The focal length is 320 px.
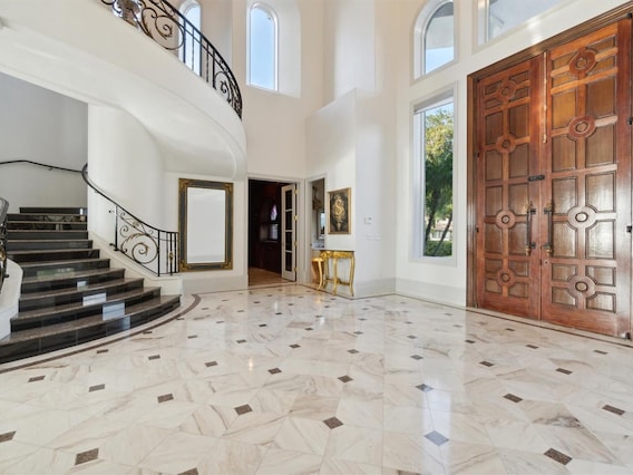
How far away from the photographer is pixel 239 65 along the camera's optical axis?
23.7 feet

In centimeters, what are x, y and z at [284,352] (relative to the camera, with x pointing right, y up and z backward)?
(-33, -120, -337)

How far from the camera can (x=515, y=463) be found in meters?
1.74

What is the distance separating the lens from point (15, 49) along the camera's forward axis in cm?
337

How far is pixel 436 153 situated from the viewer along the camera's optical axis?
20.7 ft

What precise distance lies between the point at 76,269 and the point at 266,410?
423cm

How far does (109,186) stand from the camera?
18.2 ft

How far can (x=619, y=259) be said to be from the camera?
3861mm

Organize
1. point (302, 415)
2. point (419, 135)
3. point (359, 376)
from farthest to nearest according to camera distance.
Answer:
1. point (419, 135)
2. point (359, 376)
3. point (302, 415)

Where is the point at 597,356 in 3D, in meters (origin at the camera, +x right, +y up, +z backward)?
(2.82, -1.19, -3.31)

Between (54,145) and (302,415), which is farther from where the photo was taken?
(54,145)

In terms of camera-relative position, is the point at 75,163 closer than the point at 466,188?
No

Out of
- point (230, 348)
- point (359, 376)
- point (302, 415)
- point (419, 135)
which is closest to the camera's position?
point (302, 415)

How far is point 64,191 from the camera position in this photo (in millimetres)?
6982

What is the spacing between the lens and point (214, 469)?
5.45ft

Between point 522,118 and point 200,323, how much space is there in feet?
18.0

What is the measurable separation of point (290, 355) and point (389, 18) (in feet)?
22.5

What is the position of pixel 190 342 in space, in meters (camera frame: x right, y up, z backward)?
(-1.43, -1.19, -3.64)

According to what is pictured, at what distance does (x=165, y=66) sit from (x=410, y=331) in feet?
15.3

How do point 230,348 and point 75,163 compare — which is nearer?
point 230,348

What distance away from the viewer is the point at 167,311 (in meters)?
4.97

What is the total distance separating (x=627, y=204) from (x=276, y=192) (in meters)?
8.29

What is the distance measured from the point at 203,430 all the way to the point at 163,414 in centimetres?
38
